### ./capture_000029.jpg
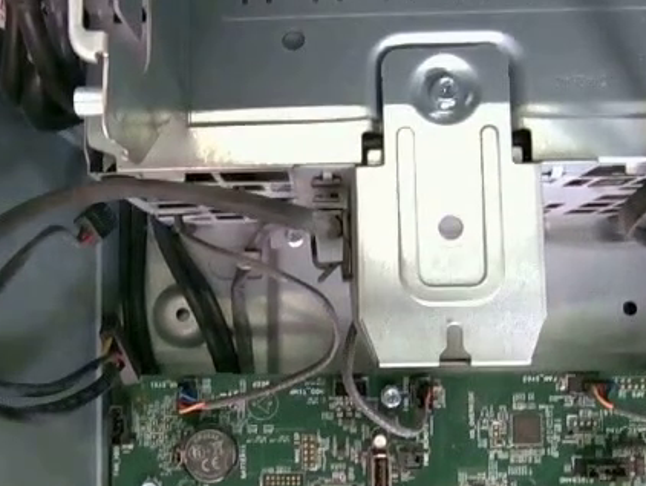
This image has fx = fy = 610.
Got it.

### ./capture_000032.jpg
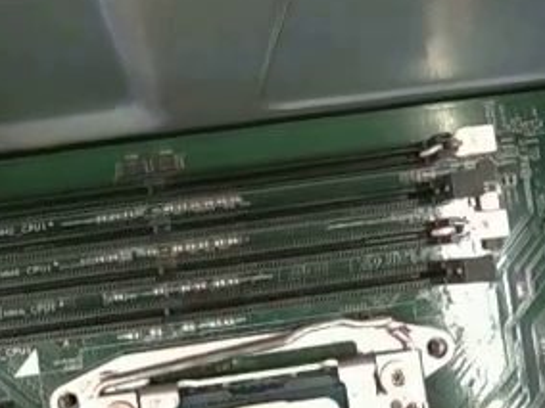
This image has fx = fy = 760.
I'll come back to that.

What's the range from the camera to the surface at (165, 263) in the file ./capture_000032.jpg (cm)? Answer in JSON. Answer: {"value_cm": 18.9}
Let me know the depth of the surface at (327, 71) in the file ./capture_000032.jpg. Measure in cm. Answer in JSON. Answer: {"value_cm": 16.6}
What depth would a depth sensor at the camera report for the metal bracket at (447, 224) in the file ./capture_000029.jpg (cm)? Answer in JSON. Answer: {"value_cm": 15.9}
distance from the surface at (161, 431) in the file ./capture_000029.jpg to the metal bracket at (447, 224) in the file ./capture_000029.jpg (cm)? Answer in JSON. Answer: {"value_cm": 14.2}
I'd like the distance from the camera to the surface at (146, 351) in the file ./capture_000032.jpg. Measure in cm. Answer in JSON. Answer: {"value_cm": 18.8}
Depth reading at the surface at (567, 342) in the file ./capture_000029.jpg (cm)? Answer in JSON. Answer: {"value_cm": 25.0}
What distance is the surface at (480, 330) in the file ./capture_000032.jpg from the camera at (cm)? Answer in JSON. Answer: {"value_cm": 19.7}
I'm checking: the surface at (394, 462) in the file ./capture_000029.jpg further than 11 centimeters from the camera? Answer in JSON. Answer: {"value": true}
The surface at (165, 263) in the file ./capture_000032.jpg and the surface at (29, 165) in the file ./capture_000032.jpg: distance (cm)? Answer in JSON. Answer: {"value_cm": 4.3}
